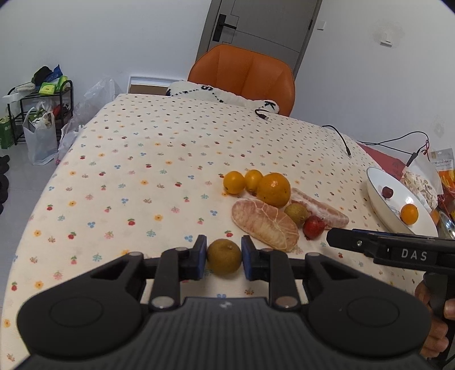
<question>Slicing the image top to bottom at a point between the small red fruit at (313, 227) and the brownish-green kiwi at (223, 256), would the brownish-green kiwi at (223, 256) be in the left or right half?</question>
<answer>left</answer>
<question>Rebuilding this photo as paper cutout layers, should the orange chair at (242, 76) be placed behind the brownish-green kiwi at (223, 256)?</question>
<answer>yes</answer>
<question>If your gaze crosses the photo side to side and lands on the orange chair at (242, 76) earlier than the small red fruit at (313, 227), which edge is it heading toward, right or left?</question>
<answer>right</answer>
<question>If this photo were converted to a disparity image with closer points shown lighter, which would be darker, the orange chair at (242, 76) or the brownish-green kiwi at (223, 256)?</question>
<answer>the orange chair</answer>
